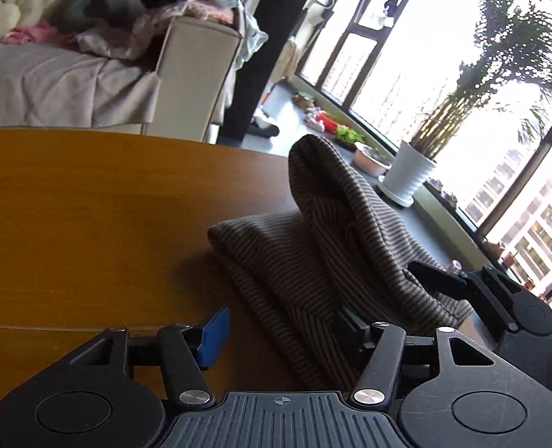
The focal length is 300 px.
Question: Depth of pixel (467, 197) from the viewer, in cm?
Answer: 185.0 centimeters

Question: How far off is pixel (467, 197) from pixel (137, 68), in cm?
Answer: 215.5 centimeters

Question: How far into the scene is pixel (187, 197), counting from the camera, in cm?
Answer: 28.6 centimeters

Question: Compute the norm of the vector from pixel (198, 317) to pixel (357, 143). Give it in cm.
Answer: 239.2 centimeters

